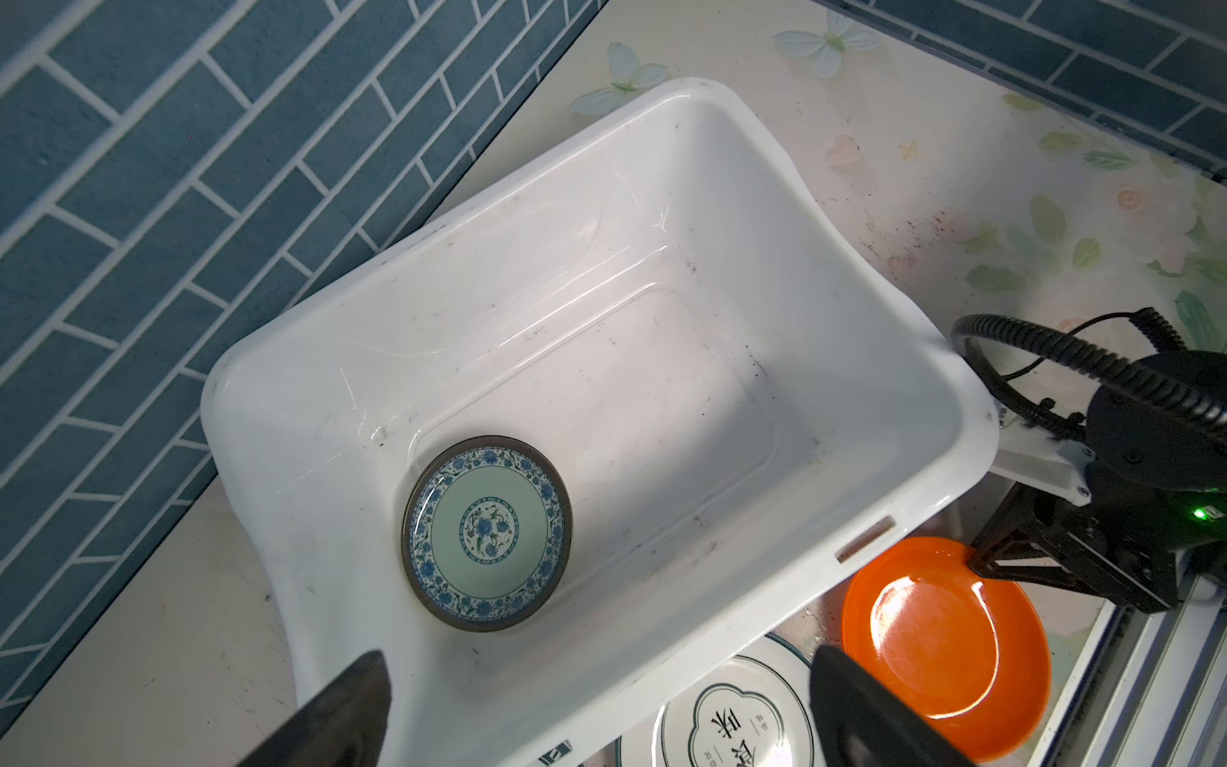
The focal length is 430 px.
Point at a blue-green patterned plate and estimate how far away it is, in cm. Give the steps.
Location: (487, 515)
Edges: (402, 533), (571, 533)
Size in pixels = 571 − 402 = 169 px
Real size ≈ 14.8 cm
Depth = focal length × real size / size in pixels = 430 × 14.8 / 169 = 37.7 cm
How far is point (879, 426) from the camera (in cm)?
30.6
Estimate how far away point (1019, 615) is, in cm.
33.8
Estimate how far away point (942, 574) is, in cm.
35.3
